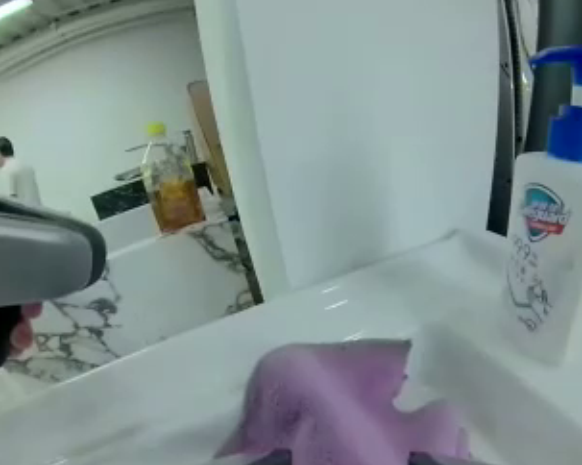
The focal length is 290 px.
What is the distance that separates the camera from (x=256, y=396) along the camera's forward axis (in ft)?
0.454

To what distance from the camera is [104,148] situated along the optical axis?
3104mm

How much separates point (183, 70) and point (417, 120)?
3710 millimetres

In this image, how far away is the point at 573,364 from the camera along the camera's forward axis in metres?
0.107

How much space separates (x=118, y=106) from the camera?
10.056 ft

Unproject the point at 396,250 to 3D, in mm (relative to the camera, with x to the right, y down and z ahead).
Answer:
(95, 14, 254)

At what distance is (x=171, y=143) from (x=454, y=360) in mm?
502

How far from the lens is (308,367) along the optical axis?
14.1 centimetres

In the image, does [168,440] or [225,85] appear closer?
[168,440]

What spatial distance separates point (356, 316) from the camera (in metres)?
0.192

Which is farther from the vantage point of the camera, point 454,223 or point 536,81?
point 536,81

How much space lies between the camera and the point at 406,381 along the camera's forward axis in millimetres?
170

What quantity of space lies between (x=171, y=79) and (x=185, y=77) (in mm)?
146

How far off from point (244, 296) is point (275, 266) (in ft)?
0.886

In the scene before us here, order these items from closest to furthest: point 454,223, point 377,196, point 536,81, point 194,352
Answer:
point 194,352
point 377,196
point 454,223
point 536,81

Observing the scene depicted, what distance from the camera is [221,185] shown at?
1.286 meters

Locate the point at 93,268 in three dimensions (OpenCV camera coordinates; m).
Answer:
(-0.074, 0.010, 0.103)

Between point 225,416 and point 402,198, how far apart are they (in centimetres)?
21.3

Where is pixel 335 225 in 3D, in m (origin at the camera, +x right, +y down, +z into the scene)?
(0.034, -0.006, 0.227)

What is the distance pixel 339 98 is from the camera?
0.202 meters

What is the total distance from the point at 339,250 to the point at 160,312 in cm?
34.6

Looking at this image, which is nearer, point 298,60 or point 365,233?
point 298,60

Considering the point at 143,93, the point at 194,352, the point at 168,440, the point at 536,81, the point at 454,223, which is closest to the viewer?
the point at 168,440
